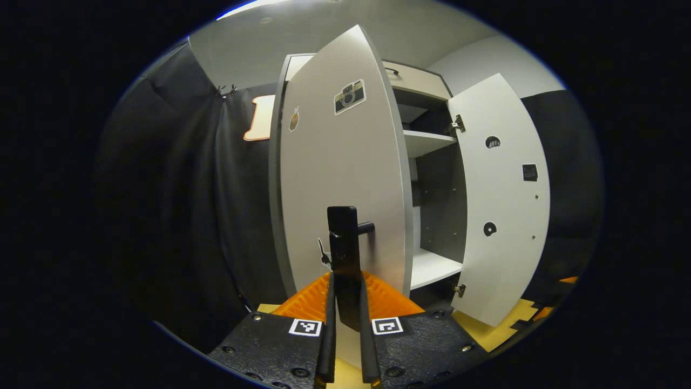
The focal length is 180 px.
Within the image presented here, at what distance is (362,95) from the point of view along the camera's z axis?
141 mm

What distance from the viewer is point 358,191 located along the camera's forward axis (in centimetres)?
15.0

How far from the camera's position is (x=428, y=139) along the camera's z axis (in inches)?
16.63

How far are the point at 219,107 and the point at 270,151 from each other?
29.04 inches

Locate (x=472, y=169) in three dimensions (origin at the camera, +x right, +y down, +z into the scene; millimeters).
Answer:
(342, -84, 365)

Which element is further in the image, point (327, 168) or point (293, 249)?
point (293, 249)

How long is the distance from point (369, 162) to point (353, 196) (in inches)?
1.47

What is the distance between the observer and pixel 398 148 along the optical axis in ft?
0.394

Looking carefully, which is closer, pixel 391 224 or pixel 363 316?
pixel 363 316

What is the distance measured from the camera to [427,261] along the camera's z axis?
519mm

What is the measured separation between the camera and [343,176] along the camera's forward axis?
0.537 ft

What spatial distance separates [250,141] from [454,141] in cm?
79.7

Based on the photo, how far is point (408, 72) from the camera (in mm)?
370

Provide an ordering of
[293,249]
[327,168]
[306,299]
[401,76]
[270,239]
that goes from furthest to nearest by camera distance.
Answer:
[270,239] > [401,76] > [293,249] > [327,168] > [306,299]

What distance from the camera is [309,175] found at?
212 millimetres

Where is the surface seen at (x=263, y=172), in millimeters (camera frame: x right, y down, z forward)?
(-351, -120, 682)
